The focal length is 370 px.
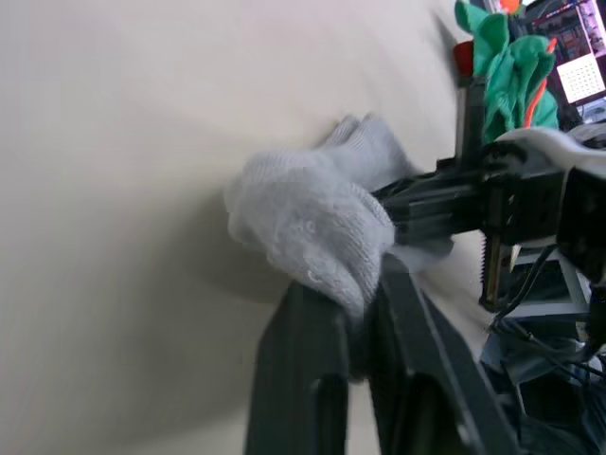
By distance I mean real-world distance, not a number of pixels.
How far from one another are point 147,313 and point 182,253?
0.060 ft

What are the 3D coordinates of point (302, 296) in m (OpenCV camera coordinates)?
(0.000, 0.012, 0.066)

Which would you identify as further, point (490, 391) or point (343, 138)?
point (343, 138)

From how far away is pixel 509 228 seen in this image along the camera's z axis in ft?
0.554

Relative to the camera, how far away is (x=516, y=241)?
6.75 inches

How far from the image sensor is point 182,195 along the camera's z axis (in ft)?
0.351

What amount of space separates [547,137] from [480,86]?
0.138 ft

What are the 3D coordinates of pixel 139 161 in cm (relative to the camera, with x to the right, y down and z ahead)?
(-4.4, -1.8, 10.1)

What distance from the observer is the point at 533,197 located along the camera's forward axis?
0.537 ft

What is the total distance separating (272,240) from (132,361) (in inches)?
1.82

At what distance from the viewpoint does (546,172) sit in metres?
0.162

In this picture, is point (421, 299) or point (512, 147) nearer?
point (421, 299)

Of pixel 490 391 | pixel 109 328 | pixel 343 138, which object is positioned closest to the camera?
pixel 490 391

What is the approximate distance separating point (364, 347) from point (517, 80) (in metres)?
0.444

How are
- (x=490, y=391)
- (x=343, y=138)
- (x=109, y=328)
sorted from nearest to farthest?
(x=490, y=391) → (x=109, y=328) → (x=343, y=138)

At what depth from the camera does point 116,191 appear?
9.4 centimetres

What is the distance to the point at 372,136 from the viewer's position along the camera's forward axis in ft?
0.593

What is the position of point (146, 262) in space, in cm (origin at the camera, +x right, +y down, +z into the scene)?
(-3.9, 0.9, 9.4)

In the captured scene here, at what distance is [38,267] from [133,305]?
0.022m

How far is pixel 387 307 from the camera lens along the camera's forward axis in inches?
2.54

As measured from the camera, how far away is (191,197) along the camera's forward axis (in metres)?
0.109

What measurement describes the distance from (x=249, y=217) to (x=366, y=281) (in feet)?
0.094

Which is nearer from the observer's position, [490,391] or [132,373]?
[490,391]
